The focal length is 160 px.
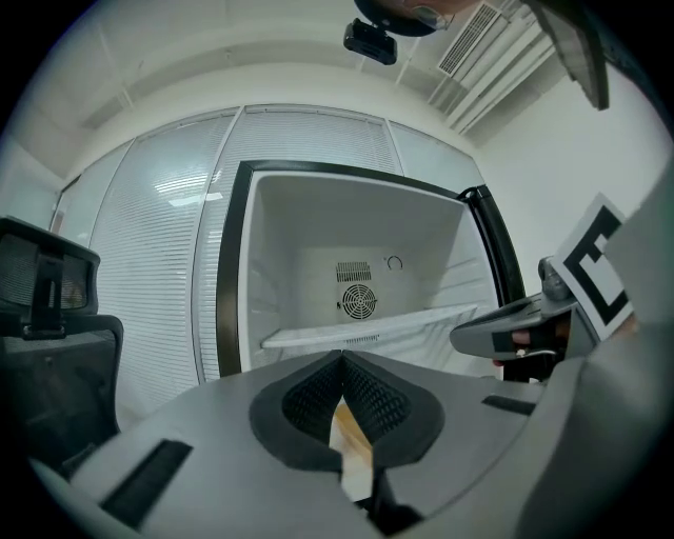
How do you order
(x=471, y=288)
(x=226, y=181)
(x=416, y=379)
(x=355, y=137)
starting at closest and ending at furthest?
(x=416, y=379), (x=471, y=288), (x=226, y=181), (x=355, y=137)

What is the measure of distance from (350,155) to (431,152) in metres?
0.80

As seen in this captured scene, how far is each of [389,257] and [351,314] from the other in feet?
0.62

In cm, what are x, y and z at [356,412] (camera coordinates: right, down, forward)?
(1.0, 9.0, 8.2)

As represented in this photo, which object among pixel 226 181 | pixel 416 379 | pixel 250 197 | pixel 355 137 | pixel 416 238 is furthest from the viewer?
pixel 355 137

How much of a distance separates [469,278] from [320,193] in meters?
0.31

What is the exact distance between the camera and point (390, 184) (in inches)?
8.58

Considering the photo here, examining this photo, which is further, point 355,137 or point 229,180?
point 355,137

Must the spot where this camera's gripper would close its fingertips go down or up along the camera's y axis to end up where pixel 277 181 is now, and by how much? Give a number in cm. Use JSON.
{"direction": "up", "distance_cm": 16.9}

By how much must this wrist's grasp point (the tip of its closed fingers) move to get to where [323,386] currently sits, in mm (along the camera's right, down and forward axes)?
(-17, 13, -30)

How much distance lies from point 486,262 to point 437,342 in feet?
0.75

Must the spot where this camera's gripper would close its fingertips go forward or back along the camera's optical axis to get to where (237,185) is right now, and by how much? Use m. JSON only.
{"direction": "forward", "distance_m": 0.049}

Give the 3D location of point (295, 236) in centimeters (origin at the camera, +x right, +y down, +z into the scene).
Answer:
(-9.3, -7.3, 31.8)

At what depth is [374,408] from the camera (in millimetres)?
68

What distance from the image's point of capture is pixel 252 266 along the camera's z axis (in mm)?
156

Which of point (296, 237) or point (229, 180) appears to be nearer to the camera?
point (296, 237)

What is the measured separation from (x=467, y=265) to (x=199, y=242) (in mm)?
958

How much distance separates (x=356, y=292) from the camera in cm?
38.0

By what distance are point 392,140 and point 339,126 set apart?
1.313ft

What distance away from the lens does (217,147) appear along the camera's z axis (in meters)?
0.67

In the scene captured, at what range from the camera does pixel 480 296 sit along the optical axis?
0.792 ft

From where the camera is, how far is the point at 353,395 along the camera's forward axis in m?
0.09

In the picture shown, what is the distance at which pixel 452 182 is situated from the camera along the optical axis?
1.03m

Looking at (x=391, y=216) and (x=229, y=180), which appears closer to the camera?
(x=391, y=216)

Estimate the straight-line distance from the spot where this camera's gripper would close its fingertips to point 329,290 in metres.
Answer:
0.26

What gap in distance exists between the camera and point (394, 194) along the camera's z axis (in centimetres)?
23.1

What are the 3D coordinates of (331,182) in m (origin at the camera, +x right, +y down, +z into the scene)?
(-0.012, -0.121, 0.199)
